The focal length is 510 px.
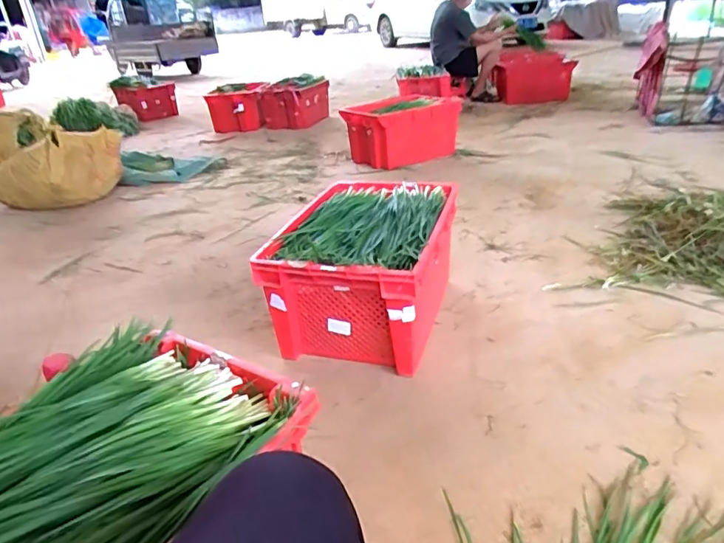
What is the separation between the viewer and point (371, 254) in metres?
1.246

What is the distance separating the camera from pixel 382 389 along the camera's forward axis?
4.150ft

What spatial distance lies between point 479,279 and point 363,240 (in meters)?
0.598

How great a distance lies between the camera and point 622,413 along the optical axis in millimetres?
1143

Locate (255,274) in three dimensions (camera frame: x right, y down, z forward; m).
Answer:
(-0.265, 0.006, 1.261)

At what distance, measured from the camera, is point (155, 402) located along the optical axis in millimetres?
767

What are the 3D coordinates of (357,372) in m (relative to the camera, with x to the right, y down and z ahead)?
(-0.011, 0.263, 1.324)

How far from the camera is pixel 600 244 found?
6.173ft

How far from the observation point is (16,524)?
21.51 inches

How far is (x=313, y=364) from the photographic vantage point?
53.81 inches

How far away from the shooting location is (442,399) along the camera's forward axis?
3.995 ft

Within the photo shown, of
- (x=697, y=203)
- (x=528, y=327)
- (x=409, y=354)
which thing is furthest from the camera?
(x=697, y=203)

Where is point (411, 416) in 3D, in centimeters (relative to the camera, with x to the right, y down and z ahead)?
(11.4, 33.7, 118.0)

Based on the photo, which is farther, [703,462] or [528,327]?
[528,327]

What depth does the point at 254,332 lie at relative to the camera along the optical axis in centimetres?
155.0

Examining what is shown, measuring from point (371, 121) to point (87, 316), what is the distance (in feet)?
5.797

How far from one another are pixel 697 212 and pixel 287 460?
1901 millimetres

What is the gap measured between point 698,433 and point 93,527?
1.109 m

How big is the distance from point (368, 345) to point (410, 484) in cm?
40.5

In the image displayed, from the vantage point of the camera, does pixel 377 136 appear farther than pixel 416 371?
Yes

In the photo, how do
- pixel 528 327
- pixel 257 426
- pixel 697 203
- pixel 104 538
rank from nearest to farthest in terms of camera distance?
pixel 104 538 → pixel 257 426 → pixel 528 327 → pixel 697 203

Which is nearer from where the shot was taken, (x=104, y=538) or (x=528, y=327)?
(x=104, y=538)

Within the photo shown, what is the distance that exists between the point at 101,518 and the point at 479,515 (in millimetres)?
643
